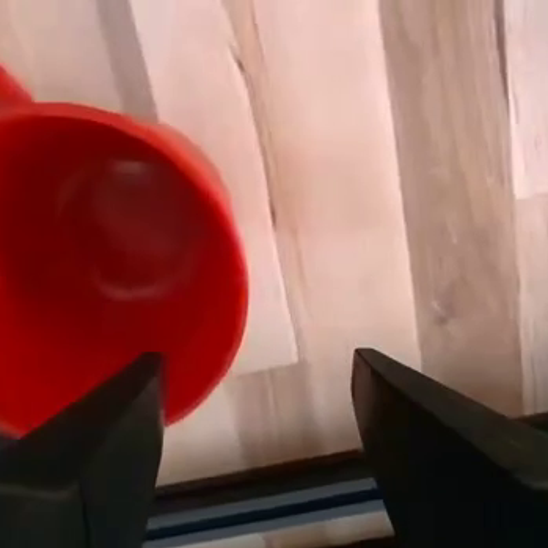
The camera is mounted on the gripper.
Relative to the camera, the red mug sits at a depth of 203 millimetres.
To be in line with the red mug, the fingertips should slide 71 millimetres to the left.
